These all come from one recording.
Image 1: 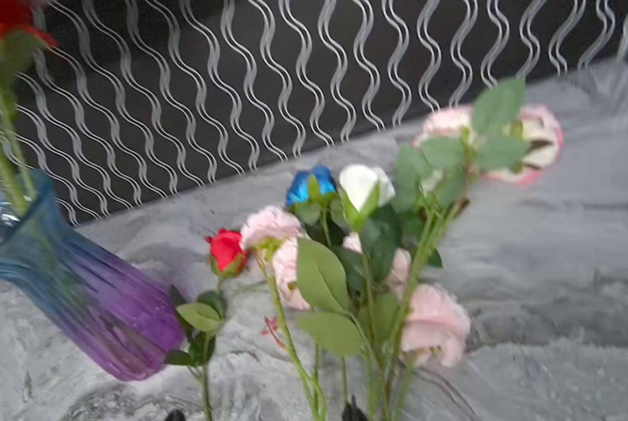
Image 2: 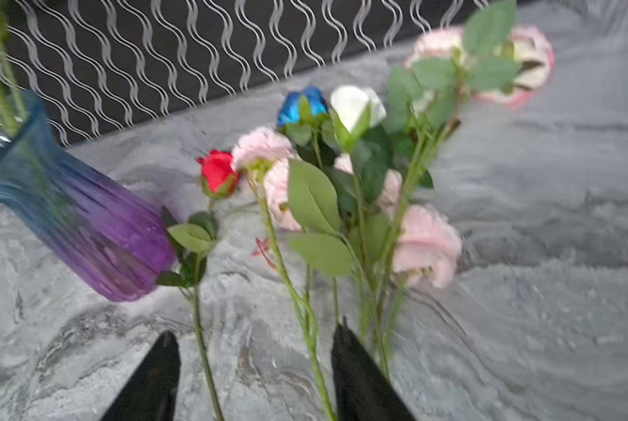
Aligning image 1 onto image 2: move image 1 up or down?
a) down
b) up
b)
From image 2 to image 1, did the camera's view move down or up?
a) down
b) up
b)
